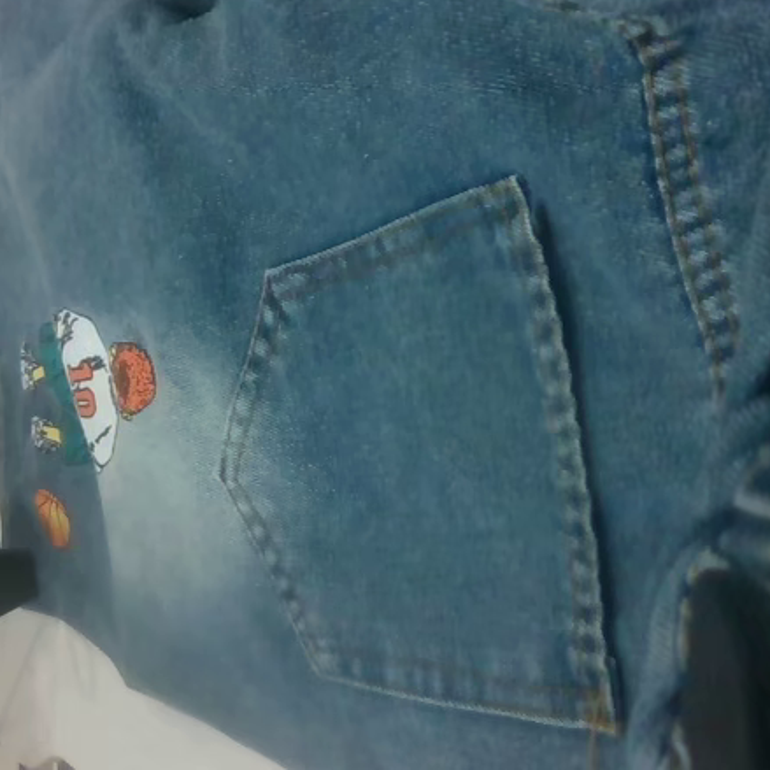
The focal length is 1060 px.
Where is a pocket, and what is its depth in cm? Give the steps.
Position in the image: (402, 470)
Opposite edges: (366, 236), (437, 702)
Span in the image = sqrt((437 - 366)^2 + (702 - 236)^2) = 471 px
Actual span: about 11.5 cm
Distance from the camera = focal length * actual span / span in the image = 1060 * 11.5 / 471 = 25.9 cm
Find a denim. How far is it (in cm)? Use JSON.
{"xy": [507, 260], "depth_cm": 22.3}
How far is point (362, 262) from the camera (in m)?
0.257
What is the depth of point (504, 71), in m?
0.217
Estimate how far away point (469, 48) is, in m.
0.224
